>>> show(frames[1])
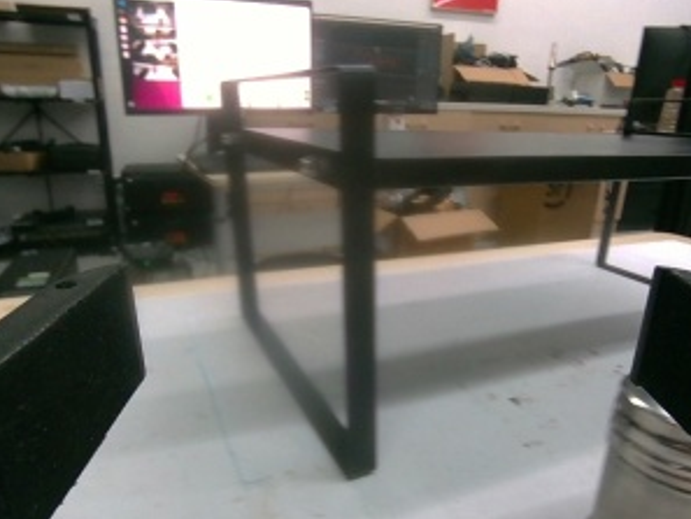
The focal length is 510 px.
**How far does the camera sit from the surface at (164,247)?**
1.65 meters.

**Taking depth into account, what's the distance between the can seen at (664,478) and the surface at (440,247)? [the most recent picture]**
2.36 meters.

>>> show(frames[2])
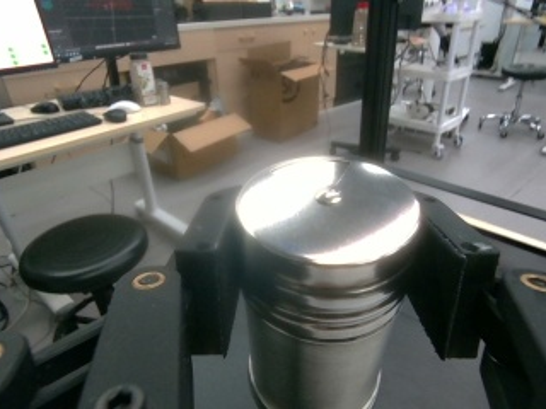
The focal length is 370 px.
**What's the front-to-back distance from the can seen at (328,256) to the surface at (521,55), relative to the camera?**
4.13 meters.

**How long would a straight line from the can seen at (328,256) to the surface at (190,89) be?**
2.66 meters.

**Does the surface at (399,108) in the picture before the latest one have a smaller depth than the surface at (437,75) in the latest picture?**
Yes.

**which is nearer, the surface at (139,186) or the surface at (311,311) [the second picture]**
The surface at (311,311).

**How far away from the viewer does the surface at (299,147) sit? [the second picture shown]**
2.67 meters.

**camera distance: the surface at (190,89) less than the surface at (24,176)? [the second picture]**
No.

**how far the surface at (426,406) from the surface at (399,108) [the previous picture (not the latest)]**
1.74 meters.

